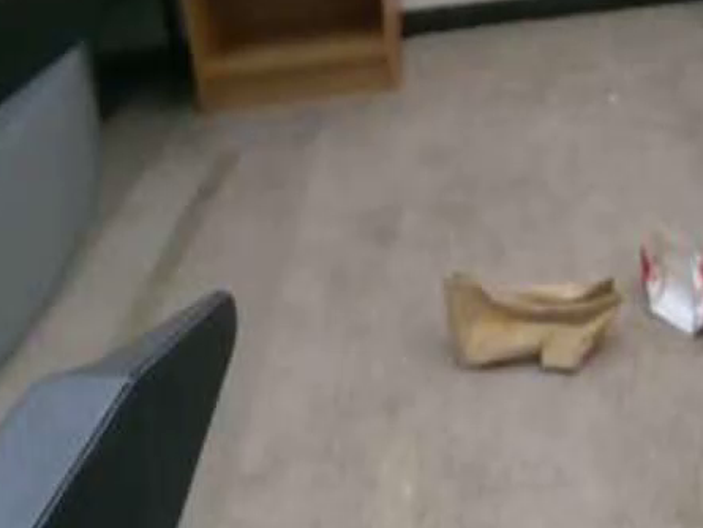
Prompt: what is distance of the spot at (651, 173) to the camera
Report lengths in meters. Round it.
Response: Somewhere near 1.09 meters.

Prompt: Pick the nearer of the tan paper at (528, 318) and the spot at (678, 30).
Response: The tan paper at (528, 318) is closer.

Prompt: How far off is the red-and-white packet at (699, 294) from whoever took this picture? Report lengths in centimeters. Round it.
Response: Roughly 76 centimeters from the viewpoint.

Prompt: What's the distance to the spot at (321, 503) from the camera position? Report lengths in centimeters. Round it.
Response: About 70 centimeters from the camera.

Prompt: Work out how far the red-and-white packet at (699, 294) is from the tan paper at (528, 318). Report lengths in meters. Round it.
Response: Estimated: 0.18 meters.

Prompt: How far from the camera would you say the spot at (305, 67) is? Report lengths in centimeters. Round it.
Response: The depth is 159 centimeters.

